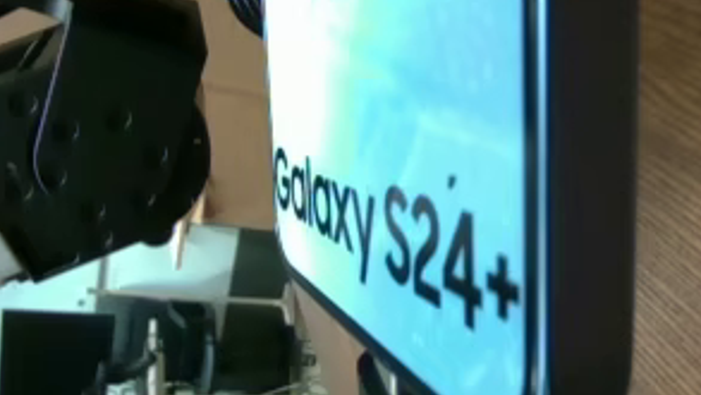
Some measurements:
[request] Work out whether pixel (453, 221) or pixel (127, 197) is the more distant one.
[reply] Pixel (127, 197)
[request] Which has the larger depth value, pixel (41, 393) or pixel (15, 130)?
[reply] Pixel (41, 393)
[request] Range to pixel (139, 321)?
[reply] Roughly 359.4 centimetres
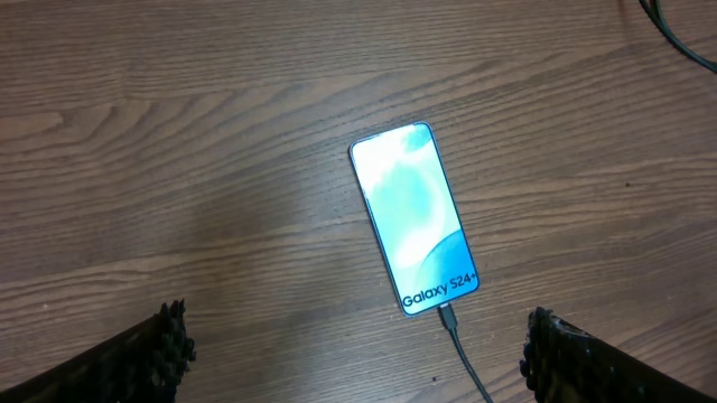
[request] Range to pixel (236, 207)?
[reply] Roughly 30.0 centimetres
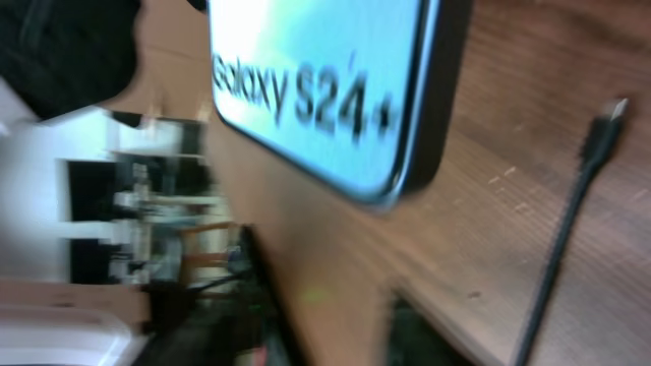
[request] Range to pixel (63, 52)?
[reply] Roughly 15.7 centimetres
